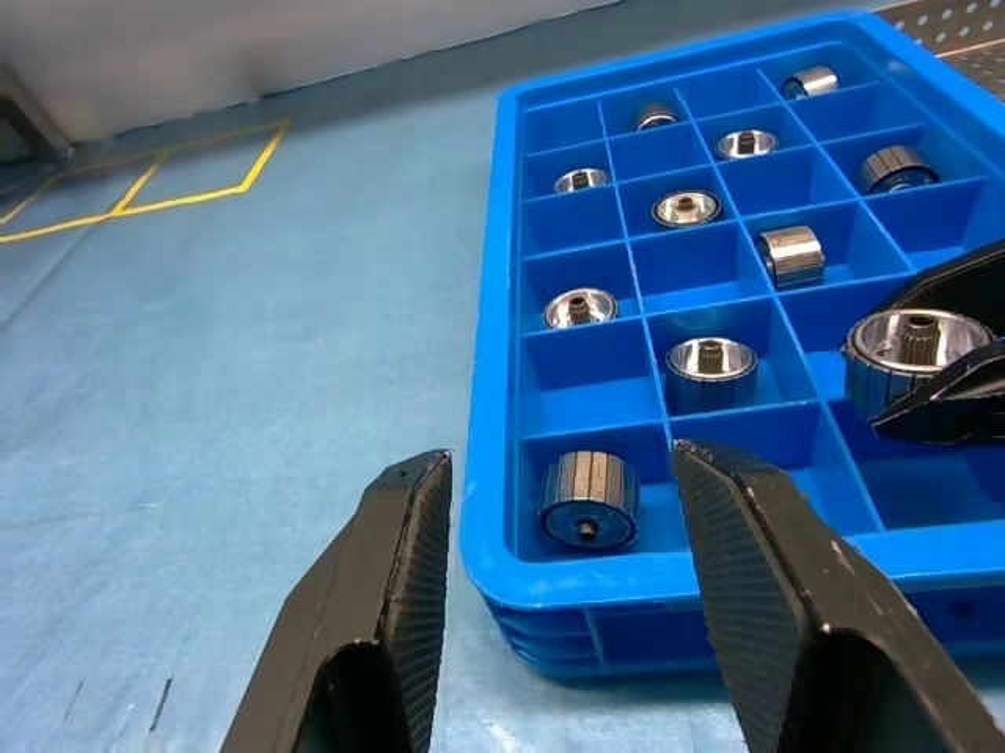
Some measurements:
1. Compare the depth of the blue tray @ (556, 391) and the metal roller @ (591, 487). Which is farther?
blue tray
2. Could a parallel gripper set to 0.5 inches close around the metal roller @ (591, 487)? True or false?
false
